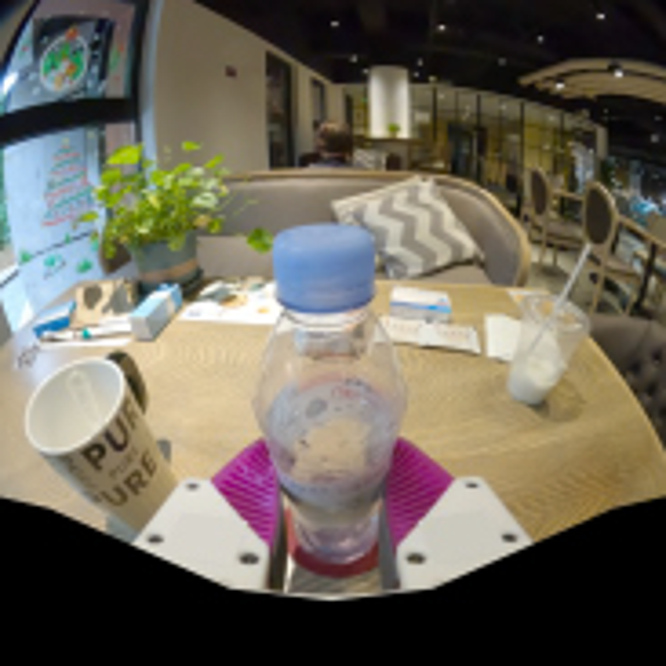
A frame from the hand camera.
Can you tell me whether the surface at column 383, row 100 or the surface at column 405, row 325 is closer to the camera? surface at column 405, row 325
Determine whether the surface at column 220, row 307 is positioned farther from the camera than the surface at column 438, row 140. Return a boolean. false
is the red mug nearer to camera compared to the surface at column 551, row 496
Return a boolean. can't see any red mug
